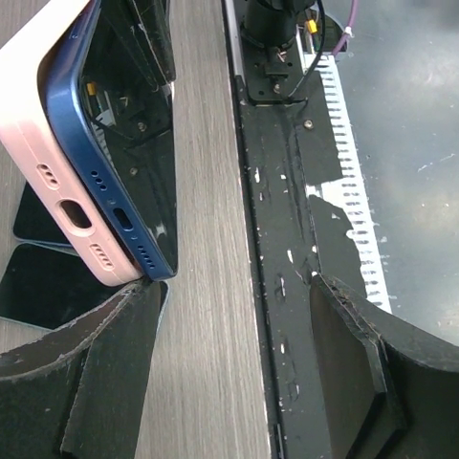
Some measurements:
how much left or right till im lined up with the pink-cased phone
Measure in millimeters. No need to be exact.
left by 49

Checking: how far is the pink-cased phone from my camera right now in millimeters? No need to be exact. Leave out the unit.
92

